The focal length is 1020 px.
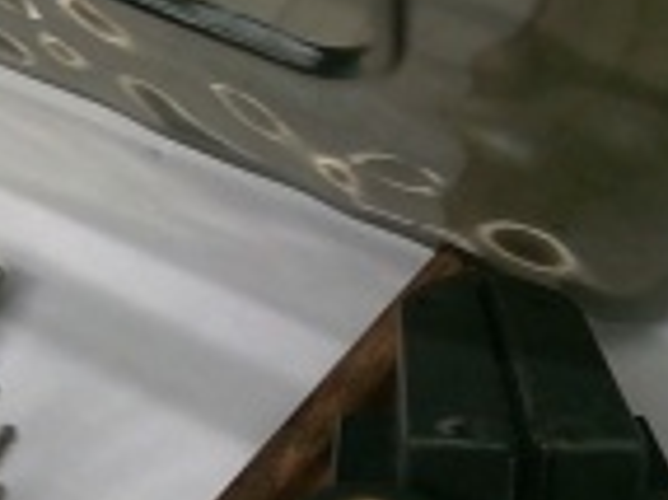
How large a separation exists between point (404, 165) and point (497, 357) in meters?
0.03

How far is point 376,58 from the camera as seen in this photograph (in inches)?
3.47

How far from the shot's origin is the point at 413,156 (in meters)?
0.10

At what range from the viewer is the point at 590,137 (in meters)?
0.08

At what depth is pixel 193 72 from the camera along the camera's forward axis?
0.349 feet

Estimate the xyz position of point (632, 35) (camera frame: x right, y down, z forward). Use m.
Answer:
(0.021, -0.015, 0.070)

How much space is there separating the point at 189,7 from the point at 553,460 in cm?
5.4

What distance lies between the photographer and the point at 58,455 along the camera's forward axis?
114mm

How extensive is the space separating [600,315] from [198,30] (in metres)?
0.05

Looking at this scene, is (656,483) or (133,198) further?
(133,198)

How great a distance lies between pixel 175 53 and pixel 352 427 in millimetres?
43

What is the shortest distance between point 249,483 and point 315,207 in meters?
0.04

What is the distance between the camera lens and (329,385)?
10.9cm

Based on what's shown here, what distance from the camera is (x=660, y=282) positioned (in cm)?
10.2

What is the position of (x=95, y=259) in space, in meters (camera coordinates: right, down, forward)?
(-0.028, 0.001, 0.123)

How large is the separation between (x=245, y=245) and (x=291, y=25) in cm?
3.1

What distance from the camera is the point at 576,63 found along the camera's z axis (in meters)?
0.07

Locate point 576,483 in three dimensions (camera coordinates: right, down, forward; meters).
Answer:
(0.017, 0.017, 0.072)

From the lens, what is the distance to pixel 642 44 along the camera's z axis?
7.0 cm
